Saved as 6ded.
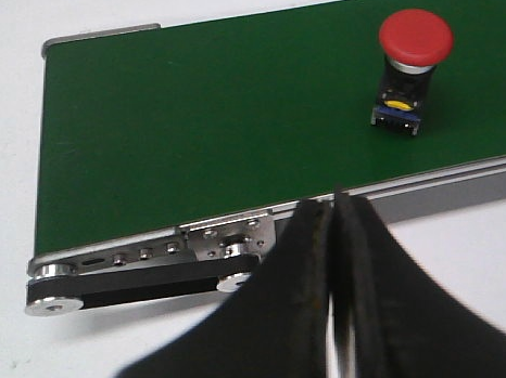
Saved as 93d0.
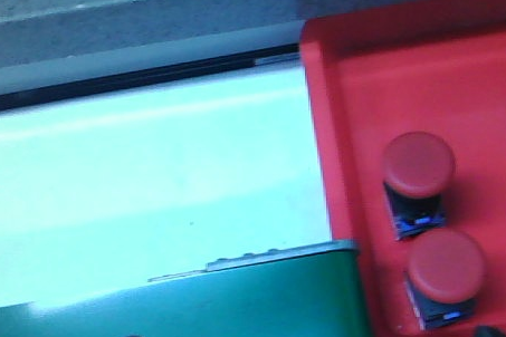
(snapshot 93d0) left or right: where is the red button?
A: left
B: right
B
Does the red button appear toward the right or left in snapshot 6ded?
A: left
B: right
B
